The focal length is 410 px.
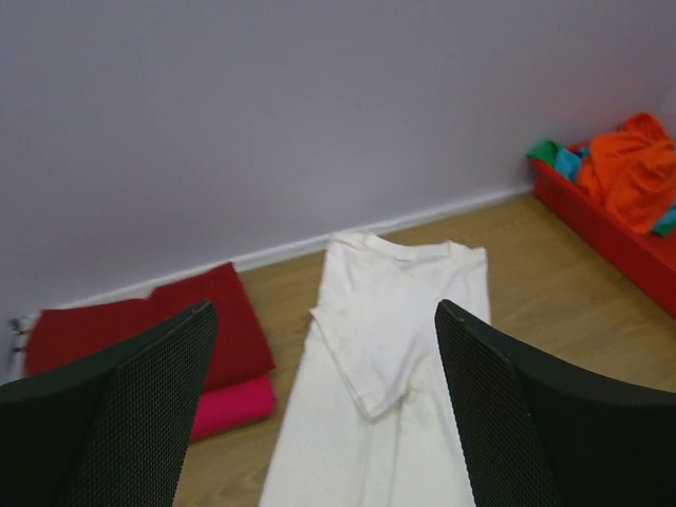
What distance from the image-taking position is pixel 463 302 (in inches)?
24.16

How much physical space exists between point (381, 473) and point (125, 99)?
507 mm

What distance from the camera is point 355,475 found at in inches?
17.94

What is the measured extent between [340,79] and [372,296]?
0.305 metres

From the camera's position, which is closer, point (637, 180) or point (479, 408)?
point (479, 408)

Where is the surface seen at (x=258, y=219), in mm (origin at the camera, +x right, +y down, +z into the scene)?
(-129, -62, 649)

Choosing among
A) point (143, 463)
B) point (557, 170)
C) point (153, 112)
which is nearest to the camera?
point (143, 463)

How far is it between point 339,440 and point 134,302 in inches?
13.15

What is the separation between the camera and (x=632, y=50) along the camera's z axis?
663mm

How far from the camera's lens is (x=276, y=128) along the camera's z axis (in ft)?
1.800

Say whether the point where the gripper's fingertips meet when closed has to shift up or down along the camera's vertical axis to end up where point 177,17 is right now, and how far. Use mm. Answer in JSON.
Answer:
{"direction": "up", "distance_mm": 268}

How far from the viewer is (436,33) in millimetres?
530

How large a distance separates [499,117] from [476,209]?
16.9 cm

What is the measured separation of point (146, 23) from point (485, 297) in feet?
1.794

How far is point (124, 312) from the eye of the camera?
0.554 m

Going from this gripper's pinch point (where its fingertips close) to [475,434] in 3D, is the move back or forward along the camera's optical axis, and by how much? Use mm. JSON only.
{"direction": "back", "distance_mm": 40}

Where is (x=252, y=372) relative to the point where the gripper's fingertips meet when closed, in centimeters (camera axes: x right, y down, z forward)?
(-10.1, 12.1, 35.7)

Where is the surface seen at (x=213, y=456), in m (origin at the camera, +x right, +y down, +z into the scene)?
(-0.146, 0.228, 0.473)

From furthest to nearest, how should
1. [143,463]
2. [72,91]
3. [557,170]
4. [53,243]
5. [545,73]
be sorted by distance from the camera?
[557,170]
[545,73]
[53,243]
[72,91]
[143,463]

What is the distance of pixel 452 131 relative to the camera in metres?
0.658

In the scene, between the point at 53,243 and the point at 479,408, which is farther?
the point at 53,243

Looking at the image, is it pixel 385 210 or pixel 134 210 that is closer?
pixel 134 210

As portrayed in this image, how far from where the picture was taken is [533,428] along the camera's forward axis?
7.6 centimetres

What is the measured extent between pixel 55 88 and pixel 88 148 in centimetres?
7.3

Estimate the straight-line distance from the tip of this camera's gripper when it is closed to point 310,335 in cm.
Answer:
44.0

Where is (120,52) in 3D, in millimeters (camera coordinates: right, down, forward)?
(-230, -216, 427)

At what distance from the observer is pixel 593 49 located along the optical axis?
2.081 feet
